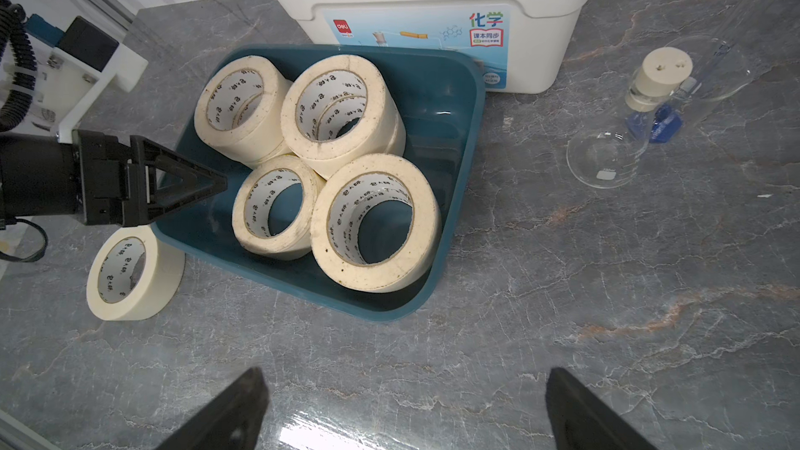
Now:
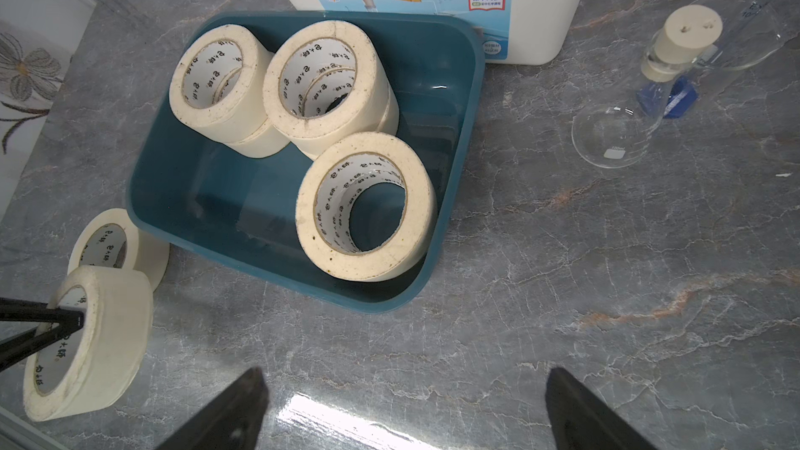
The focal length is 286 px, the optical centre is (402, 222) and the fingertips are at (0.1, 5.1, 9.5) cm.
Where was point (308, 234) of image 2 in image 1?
[321, 247]
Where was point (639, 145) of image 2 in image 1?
[629, 167]
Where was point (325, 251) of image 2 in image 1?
[337, 263]
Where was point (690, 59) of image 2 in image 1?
[667, 93]
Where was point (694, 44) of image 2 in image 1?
[669, 80]
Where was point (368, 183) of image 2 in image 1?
[377, 200]
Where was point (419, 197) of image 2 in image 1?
[425, 213]
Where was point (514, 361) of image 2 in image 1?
[516, 371]
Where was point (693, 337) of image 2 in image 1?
[687, 349]
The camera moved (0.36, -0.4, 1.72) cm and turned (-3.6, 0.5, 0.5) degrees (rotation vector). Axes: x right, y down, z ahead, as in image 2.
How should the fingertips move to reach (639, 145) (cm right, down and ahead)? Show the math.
Match in image 1: (629, 167)
Lens distortion: small, but non-square pixels can throw off triangulation
Estimated depth ≈ 22.3 cm
Right of the camera ≈ 18.6 cm
Down from the camera ≈ -5.6 cm
From the fingertips = (right, down, depth) - fingertips = (18.6, -5.6, 22.3) - (0.1, 5.1, 9.5) = (18.5, -10.7, 12.8) cm
Would the fingertips close on that exact spot? no
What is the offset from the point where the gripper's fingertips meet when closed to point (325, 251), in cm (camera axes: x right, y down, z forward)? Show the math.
Match in image 1: (337, 263)
Lens distortion: small
Without the rotation = (337, 263) rotated by (3.6, -0.5, -0.5) degrees = (335, 245)
Parallax in x = 335 - 325 = 10 px
Pixels from centre = 335 - 402 = -67 px
Depth = (focal length × move right - pixels from centre × move ahead) / parallax = (286 × 0.36 - (-67) × 1.72) / 10 = (102.96 - (-115.24)) / 10 = 218.2 / 10 = 21.8 cm
Right of the camera ≈ -5.9 cm
Down from the camera ≈ 2.0 cm
From the fingertips = (right, down, depth) - fingertips = (-5.9, 2.0, 21.8) - (0.1, 5.1, 9.5) = (-6.0, -3.1, 12.3) cm
Would the fingertips close on that exact spot? no
